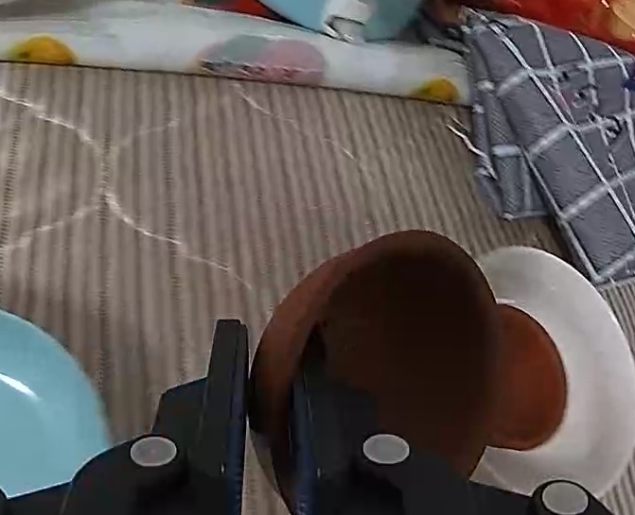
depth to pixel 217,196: 0.287 m
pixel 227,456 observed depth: 0.079 m
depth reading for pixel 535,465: 0.252 m
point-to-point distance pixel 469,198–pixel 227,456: 0.305 m
